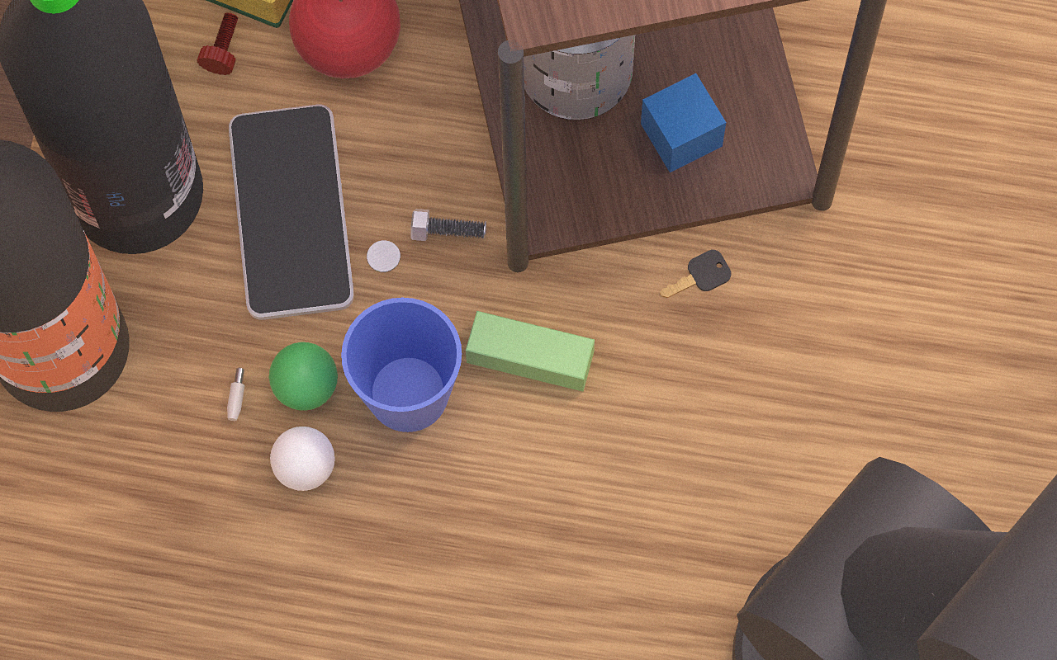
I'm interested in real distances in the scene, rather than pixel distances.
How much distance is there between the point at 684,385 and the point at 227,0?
397mm

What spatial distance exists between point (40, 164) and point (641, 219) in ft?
1.367

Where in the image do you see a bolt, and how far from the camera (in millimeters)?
(443, 226), 1701 millimeters

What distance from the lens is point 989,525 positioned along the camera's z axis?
1648 mm

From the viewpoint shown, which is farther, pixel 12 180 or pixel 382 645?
pixel 382 645

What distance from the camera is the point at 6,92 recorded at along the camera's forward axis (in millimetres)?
2553

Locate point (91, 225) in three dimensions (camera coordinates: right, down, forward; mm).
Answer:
(-276, -66, 1677)

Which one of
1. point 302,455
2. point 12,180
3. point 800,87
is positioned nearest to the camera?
point 12,180

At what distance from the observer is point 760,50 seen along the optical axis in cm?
174.3

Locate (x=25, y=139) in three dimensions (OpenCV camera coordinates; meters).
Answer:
(-0.481, -0.182, 2.537)

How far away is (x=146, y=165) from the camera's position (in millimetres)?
1593

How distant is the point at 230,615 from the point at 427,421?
170mm

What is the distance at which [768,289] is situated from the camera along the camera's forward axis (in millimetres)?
1699

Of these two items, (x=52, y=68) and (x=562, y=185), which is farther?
(x=562, y=185)

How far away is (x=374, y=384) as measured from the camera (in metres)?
1.677

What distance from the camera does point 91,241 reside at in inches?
67.47

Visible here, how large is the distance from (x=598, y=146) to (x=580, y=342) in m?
0.142

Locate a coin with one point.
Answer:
(383,256)

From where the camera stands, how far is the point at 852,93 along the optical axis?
1540 mm
